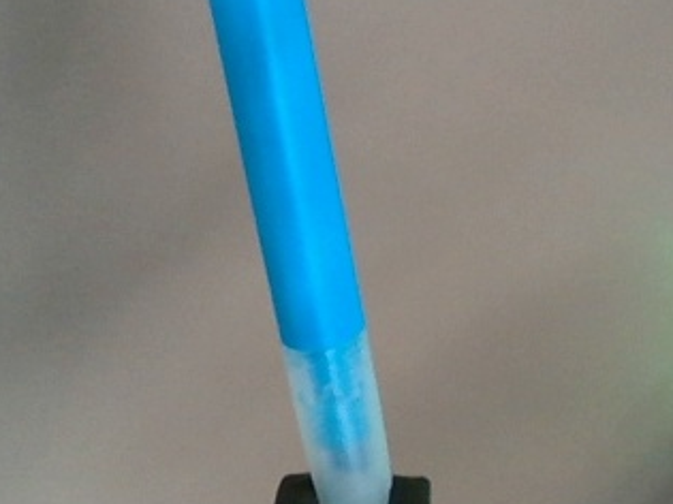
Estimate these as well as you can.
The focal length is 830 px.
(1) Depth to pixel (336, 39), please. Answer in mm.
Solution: 343 mm
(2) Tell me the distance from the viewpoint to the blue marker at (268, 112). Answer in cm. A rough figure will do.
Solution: 13 cm
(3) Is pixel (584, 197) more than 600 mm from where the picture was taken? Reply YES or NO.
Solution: NO
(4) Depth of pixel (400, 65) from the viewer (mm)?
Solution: 358 mm
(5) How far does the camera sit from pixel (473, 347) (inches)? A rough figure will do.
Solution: 19 in
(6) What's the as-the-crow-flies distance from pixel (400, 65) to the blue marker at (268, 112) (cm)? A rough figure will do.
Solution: 24 cm
